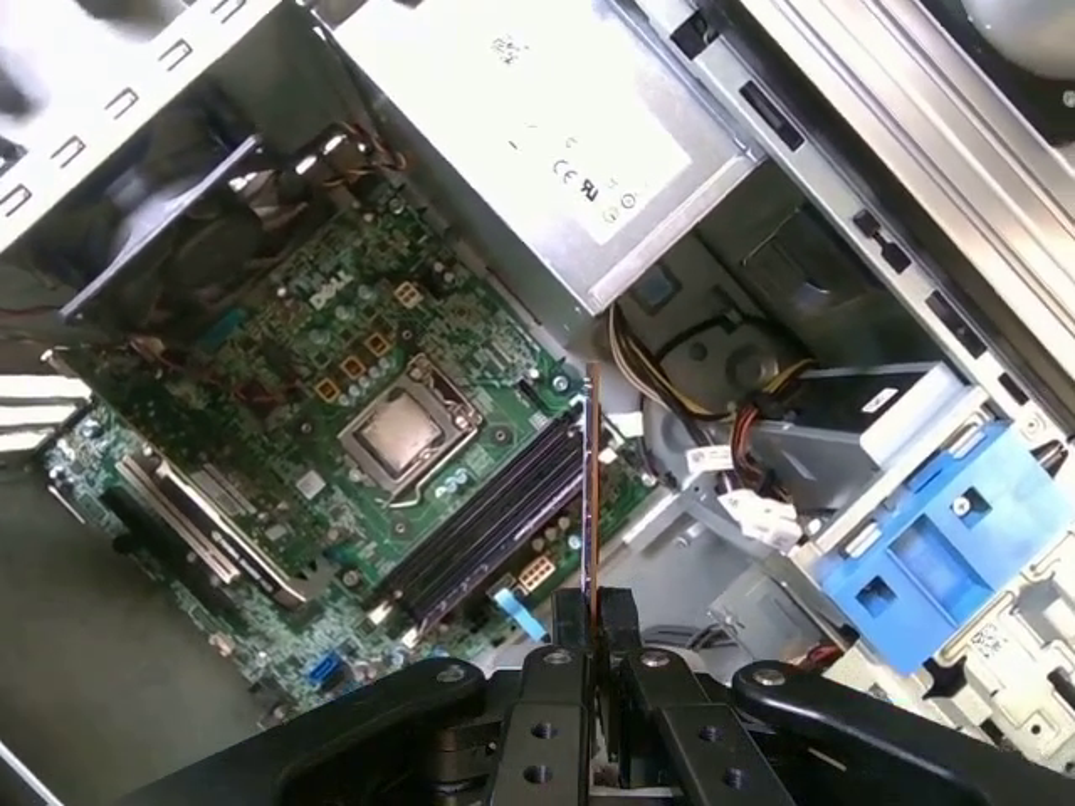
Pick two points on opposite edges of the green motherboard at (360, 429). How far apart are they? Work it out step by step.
True span ≈ 24.3 cm
Edge pixels: (176, 597), (503, 300)
Span in pixels = √((503 - 176)² + (597 - 300)²) = 442 px
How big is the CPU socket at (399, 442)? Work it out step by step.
True span ≈ 6.7 cm
Edge pixels: (368, 474), (456, 386)
Span in pixels = √((456 - 368)² + (474 - 386)²) = 124 px
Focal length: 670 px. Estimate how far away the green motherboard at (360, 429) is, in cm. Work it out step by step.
Distance from the camera = focal length · true span / span in pixels = 670 · 24.3 / 442 = 36.8 cm
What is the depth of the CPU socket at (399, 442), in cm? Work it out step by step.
Distance from the camera = focal length · true span / span in pixels = 670 · 6.7 / 124 = 36.2 cm
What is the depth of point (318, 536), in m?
0.348
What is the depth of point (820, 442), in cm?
25.9
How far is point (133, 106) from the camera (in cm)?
20.1
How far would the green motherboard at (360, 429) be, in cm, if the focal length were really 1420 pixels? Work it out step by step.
Distance from the camera = focal length · true span / span in pixels = 1420 · 24.3 / 442 = 78.1 cm
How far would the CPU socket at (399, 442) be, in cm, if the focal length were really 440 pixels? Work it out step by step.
Distance from the camera = focal length · true span / span in pixels = 440 · 6.7 / 124 = 23.8 cm
